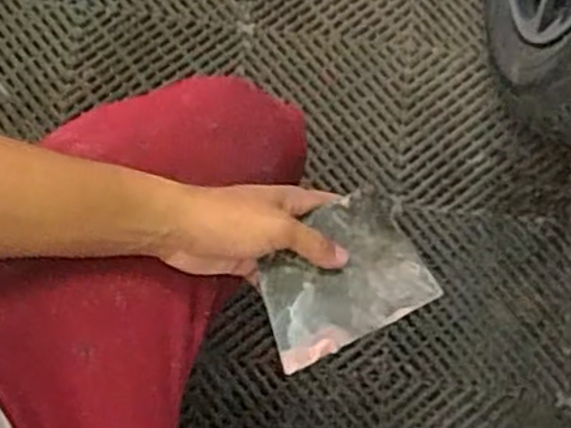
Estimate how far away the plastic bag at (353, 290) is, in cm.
63.2
